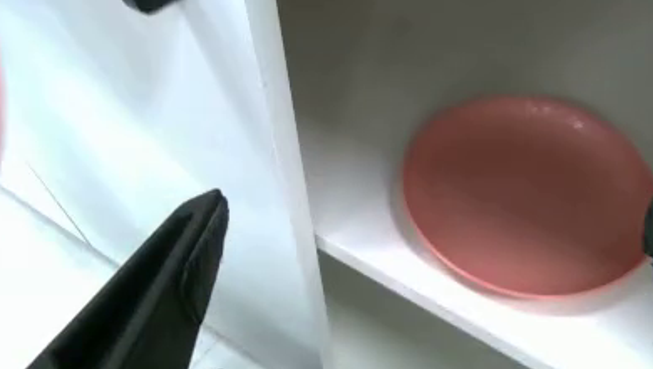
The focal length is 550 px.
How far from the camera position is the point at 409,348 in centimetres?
53.5

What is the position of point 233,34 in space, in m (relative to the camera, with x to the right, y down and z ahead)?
(-0.037, -0.061, 0.234)

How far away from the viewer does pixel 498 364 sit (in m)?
0.510

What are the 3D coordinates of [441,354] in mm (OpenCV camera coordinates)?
(114, 170, 525)

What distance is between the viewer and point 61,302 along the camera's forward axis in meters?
0.762

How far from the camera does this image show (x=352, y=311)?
1.854 ft

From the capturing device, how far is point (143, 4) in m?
0.226

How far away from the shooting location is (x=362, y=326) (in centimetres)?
55.5

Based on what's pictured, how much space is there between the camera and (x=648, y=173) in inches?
12.44

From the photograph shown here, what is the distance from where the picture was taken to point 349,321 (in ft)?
1.839

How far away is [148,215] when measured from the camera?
53.6 cm
